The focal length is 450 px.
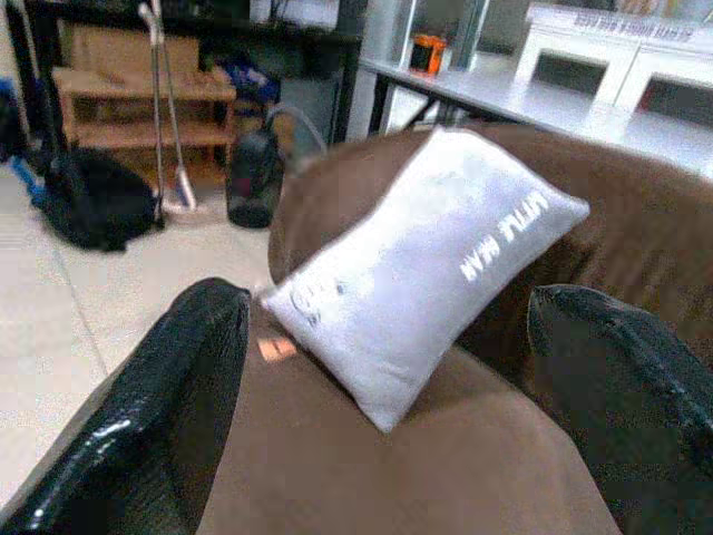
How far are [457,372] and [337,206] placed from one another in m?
0.323

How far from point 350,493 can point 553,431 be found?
32.1 centimetres

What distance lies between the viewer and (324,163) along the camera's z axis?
0.770m

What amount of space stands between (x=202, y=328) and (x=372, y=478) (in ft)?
1.645

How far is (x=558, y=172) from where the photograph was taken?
2.298 ft

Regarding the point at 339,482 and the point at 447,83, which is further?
the point at 447,83

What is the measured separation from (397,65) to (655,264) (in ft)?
2.824

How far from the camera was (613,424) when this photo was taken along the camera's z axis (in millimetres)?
75

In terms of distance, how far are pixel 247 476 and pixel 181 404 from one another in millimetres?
503

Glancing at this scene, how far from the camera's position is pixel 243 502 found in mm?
485

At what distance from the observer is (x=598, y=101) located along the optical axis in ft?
4.153

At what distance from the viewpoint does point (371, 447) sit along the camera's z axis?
0.546 m

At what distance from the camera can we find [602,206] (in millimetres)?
655

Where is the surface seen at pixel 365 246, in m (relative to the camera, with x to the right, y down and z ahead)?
(0.012, -0.023, 0.629)

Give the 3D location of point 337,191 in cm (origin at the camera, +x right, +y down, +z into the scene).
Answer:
(-3.3, -11.7, 73.6)

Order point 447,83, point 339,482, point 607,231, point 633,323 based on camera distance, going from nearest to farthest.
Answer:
point 633,323 < point 339,482 < point 607,231 < point 447,83

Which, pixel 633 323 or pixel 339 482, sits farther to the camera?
pixel 339 482

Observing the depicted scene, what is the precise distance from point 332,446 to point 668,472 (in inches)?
20.34

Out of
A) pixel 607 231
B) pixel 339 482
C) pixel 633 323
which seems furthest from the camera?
pixel 607 231

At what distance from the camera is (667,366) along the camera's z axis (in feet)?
0.213

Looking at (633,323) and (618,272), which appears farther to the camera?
(618,272)

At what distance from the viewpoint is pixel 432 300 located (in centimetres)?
58.0

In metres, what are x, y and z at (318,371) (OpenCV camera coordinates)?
(-0.054, 0.151, 0.631)
